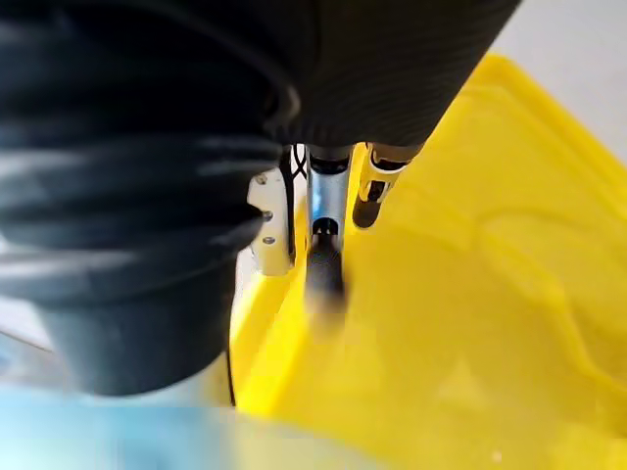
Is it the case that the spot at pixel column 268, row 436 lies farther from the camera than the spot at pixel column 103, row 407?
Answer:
Yes
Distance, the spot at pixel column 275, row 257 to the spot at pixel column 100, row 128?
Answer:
Roughly 100 millimeters
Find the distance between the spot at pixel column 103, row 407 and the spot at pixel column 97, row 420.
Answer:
Roughly 11 millimeters
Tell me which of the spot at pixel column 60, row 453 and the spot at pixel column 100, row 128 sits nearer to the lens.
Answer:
The spot at pixel column 100, row 128
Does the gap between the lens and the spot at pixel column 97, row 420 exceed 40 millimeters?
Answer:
Yes
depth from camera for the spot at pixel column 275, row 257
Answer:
Roughly 138 millimeters
